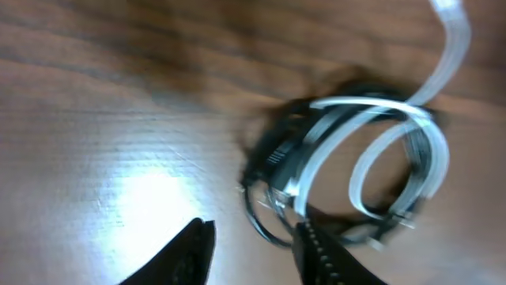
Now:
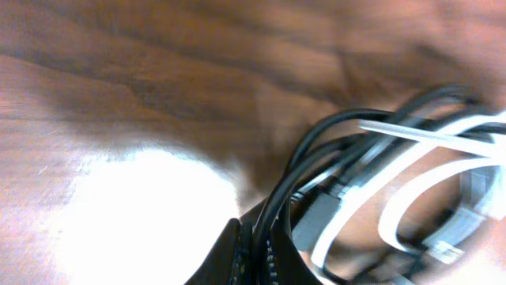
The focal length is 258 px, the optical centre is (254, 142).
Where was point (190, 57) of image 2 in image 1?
[190, 69]
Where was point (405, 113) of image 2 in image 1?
[354, 110]
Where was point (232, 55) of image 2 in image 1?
[220, 67]
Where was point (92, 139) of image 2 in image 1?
[118, 129]
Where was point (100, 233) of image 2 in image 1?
[119, 205]
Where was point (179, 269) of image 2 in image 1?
hidden
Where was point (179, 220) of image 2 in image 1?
[181, 196]
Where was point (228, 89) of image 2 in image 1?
[218, 93]
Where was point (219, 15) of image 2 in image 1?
[211, 40]
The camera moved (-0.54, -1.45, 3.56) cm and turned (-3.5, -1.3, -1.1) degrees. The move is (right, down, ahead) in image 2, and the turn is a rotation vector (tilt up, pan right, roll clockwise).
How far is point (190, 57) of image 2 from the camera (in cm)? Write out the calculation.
Same point in image 1: (190, 69)
Lens distortion: small
Corrected for the turn = (190, 69) rotated by (3.5, 1.3, 1.1) degrees = (197, 51)
Disparity in x = 197 - 190 = 7 px, too small to triangulate
Estimated depth: about 9.1 cm
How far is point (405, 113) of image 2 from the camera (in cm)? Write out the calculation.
Same point in image 1: (354, 110)
Lens distortion: small
Corrected for the turn = (354, 110) rotated by (3.5, 1.3, 1.1) degrees = (363, 96)
Disparity in x = 363 - 405 = -42 px
Pixels from centre = 363 - 254 = 109 px
Depth = (focal length * move right - pixels from centre * move ahead) / disparity = (258 * (-0.54) - 109 * 3.56) / (-42) = (-139.32 - 388.04) / (-42) = -527.36 / (-42) = 12.6 cm
